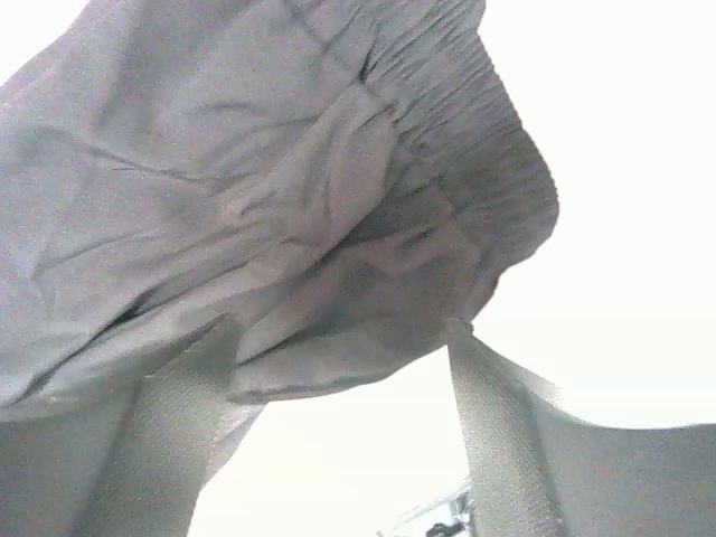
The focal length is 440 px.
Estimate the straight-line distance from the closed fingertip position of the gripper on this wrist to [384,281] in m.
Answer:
0.05

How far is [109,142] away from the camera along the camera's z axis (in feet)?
0.57

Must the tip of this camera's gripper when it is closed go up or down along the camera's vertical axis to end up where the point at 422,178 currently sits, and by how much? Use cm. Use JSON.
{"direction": "up", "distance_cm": 5.6}

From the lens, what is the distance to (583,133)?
19.4cm

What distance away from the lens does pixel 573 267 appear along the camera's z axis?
22.7 centimetres

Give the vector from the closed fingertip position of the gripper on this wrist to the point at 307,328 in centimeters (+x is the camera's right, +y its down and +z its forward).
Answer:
(-1.8, 0.8, 5.5)

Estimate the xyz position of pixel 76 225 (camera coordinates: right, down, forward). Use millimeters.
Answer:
(-125, -22, 192)

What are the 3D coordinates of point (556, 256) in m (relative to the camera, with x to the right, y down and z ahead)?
(0.102, -0.009, 0.224)

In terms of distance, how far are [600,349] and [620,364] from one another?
19 millimetres

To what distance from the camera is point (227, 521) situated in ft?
1.05

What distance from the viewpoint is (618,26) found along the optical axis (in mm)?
174

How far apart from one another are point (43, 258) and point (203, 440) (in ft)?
0.48

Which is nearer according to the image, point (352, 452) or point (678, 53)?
point (678, 53)

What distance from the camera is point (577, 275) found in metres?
0.23

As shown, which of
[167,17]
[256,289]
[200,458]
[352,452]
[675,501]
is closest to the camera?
[675,501]

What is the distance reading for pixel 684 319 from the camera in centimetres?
24.5

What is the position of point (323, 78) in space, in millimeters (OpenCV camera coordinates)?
(-13, -75, 167)

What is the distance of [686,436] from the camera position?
1.61 inches

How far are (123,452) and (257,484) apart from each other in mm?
256

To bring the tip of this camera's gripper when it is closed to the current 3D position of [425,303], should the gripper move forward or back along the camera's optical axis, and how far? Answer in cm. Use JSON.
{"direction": "forward", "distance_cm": 4.3}

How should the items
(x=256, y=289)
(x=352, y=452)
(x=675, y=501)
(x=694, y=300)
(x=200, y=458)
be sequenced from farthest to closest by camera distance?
(x=352, y=452), (x=694, y=300), (x=256, y=289), (x=200, y=458), (x=675, y=501)

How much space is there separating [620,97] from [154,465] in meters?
0.22

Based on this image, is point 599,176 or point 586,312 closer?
point 599,176

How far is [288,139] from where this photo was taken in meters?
0.18

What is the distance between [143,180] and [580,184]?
19.5cm

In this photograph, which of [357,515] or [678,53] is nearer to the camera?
[678,53]
